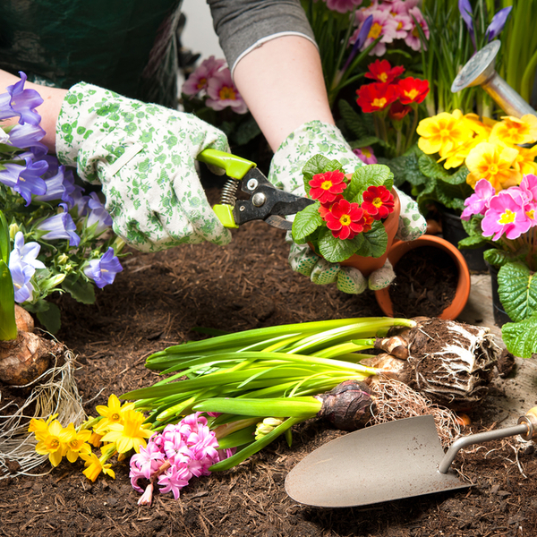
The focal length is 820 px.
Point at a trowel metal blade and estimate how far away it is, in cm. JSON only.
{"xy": [373, 467], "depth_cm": 65.9}
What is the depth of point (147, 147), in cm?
73.9
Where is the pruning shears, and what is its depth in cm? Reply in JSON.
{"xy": [256, 191], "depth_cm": 71.1}
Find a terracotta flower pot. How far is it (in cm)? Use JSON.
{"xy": [455, 258], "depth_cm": 82.1}
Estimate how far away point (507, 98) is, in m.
0.871
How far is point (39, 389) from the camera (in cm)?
69.4
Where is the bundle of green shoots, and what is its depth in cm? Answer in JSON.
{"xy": [270, 379], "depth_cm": 72.7}
